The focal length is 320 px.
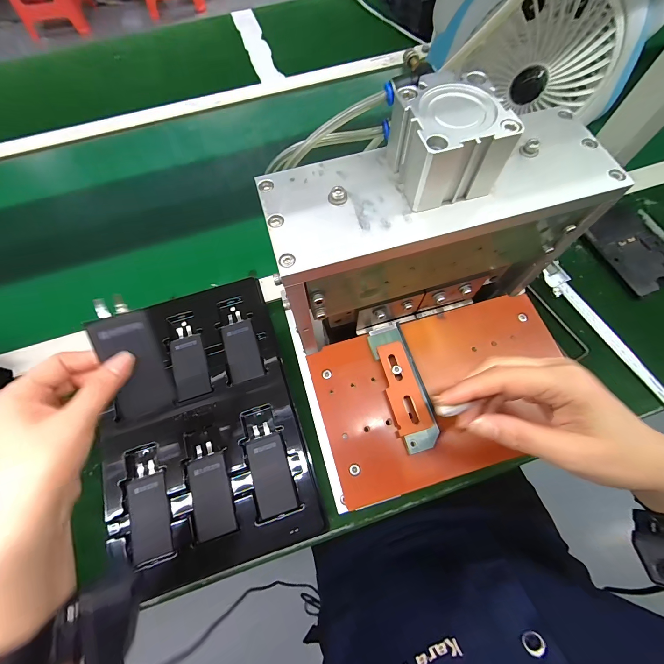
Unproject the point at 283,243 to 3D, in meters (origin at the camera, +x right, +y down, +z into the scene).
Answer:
(-0.029, -0.053, 0.189)

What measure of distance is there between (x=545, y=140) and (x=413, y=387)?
0.199 metres

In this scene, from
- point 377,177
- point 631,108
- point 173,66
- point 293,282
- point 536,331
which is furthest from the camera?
point 173,66

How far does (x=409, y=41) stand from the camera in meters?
0.714

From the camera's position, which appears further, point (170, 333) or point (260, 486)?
point (170, 333)

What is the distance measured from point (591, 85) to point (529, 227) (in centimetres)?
42.7

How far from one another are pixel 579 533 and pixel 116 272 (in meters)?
0.883

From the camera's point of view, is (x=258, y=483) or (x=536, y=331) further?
(x=258, y=483)

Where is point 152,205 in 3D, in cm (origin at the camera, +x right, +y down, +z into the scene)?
(-36.7, -26.0, 65.2)

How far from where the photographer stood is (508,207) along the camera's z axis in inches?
7.88

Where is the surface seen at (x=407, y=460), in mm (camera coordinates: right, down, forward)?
(64, 108, 269)

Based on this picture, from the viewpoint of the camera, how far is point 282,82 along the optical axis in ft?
2.181

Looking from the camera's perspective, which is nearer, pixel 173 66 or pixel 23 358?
pixel 23 358

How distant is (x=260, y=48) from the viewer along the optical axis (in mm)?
721

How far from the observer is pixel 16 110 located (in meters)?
0.780

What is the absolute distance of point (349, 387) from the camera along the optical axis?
0.294 metres

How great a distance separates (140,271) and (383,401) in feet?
1.899

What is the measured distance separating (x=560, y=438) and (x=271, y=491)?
289 mm

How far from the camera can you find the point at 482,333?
0.306 m

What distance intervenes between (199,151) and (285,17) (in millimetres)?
484

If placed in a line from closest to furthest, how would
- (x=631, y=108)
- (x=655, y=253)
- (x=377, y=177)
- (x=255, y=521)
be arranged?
(x=377, y=177) < (x=255, y=521) < (x=631, y=108) < (x=655, y=253)

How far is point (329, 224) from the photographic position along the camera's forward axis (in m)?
0.194

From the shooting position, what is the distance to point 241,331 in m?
0.433
